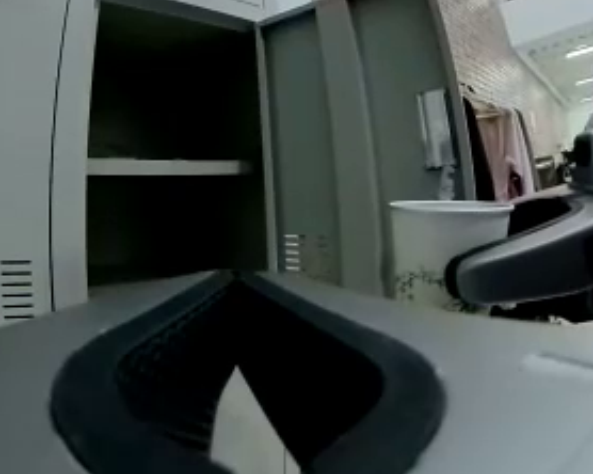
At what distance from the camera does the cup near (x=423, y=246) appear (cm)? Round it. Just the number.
19

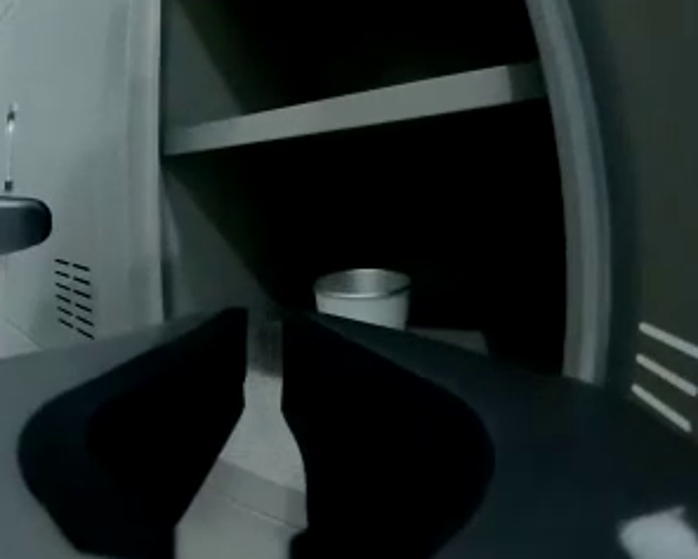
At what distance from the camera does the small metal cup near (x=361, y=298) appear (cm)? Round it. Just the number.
25

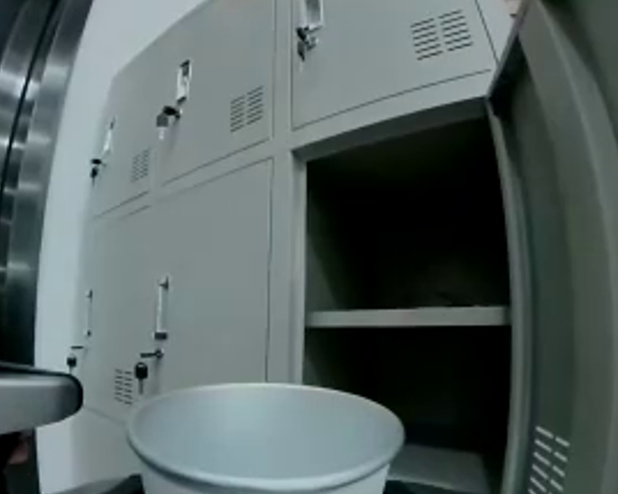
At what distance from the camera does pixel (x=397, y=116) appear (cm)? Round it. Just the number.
40

